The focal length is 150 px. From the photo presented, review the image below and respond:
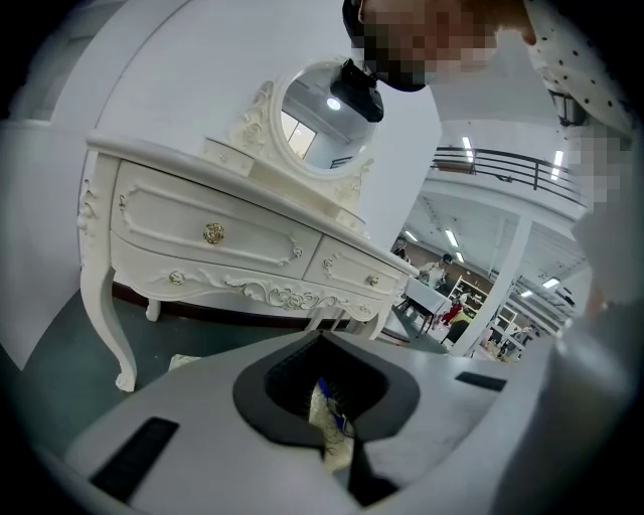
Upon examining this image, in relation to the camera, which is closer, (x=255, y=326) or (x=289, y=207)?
(x=289, y=207)

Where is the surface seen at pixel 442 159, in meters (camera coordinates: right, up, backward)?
(2.923, 2.365, -2.715)

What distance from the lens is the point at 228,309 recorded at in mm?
735

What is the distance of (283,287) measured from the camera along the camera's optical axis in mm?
325

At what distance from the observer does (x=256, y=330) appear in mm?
828

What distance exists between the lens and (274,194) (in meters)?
0.222

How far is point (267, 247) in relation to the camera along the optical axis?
0.273 metres

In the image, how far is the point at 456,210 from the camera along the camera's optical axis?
2.890 meters

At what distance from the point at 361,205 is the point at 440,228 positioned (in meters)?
4.919

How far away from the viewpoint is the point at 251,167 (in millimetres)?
409

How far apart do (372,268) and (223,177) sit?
39.2 cm

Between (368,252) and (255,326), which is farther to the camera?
(255,326)

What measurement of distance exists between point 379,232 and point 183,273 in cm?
101.4

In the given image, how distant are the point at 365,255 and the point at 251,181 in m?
0.310

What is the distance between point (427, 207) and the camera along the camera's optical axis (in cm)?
384.9

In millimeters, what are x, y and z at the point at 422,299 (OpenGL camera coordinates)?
(1375, -569, -1812)

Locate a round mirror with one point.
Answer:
(320, 121)

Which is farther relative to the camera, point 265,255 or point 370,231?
point 370,231
